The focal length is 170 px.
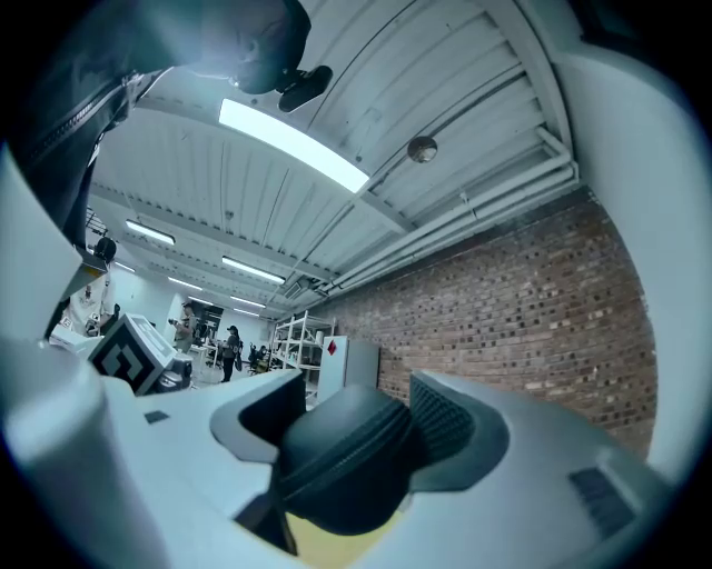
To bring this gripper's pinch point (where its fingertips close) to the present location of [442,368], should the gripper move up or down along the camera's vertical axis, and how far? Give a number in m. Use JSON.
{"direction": "down", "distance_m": 0.710}

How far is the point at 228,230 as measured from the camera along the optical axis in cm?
224.1

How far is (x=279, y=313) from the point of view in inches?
185.09

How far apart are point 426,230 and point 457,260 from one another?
478mm

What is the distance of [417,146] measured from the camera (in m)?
0.827

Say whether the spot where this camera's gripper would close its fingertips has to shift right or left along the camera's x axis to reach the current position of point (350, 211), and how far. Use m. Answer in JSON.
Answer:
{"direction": "left", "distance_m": 0.077}

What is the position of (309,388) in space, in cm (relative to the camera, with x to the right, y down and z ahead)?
(-95.0, 198.1, 297.4)

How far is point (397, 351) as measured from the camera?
6.221 ft

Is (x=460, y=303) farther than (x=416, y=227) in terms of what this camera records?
No

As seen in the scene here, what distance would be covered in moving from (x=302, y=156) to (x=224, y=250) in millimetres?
2897

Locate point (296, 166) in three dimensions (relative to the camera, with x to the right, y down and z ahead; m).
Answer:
(-0.535, -1.064, 1.232)

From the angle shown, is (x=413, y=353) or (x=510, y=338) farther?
(x=413, y=353)

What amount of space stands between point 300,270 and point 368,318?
1.475m

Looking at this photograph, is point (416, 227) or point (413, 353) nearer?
point (413, 353)

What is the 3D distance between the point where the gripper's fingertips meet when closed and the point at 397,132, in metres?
1.619

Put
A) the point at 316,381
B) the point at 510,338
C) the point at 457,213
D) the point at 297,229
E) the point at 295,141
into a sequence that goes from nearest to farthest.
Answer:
the point at 295,141, the point at 510,338, the point at 457,213, the point at 297,229, the point at 316,381

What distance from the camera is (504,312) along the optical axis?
112.6 centimetres

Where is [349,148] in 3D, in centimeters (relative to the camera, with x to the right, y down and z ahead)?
(-7.0, -119.6, 119.6)

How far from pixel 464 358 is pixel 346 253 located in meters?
2.182

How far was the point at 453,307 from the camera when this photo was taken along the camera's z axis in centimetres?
152.6

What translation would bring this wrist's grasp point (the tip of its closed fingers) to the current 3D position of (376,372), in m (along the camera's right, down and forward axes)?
(0.236, 0.995, 1.841)

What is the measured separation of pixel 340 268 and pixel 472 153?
262.1cm

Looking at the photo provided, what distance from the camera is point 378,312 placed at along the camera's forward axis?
2368mm

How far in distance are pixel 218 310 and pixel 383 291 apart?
5.126 metres

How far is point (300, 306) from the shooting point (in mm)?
4639

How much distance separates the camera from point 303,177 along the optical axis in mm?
1479

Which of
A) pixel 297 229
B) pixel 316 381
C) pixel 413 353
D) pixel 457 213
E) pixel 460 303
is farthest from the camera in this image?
pixel 316 381
